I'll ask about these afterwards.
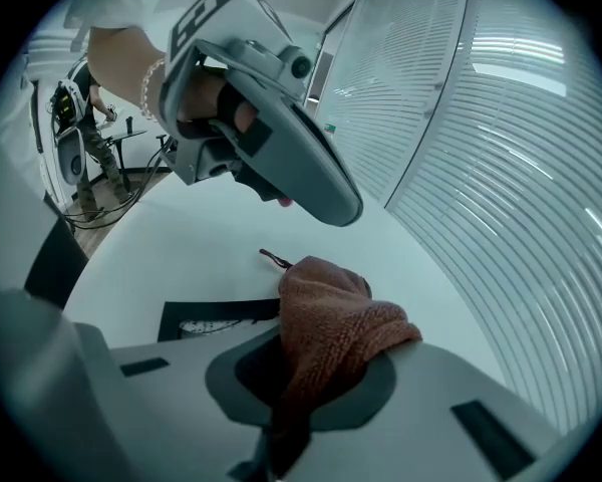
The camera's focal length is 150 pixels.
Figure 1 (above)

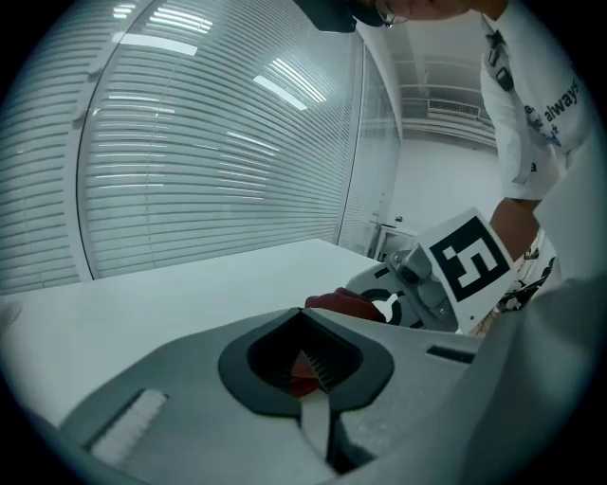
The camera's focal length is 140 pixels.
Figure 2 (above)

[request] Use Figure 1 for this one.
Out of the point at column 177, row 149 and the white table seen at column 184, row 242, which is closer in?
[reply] point at column 177, row 149
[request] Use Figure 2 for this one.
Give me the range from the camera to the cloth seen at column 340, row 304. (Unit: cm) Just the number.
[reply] 14.1
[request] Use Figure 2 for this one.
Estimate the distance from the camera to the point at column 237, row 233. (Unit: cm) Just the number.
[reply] 41.5
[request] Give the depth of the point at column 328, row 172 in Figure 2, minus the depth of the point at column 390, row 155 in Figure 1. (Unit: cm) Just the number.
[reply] 24.4
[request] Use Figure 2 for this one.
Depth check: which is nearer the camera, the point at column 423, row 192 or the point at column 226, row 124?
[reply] point at column 226, row 124
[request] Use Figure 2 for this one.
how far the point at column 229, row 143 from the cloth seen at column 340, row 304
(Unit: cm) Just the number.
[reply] 43.6
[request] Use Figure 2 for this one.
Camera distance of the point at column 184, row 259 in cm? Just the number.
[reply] 31.1
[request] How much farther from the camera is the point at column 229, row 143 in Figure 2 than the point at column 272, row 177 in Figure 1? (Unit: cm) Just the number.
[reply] 22.8
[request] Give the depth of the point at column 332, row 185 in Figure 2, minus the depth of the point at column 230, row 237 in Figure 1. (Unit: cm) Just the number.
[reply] 53.7
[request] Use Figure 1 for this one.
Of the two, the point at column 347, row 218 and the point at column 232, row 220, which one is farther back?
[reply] point at column 232, row 220
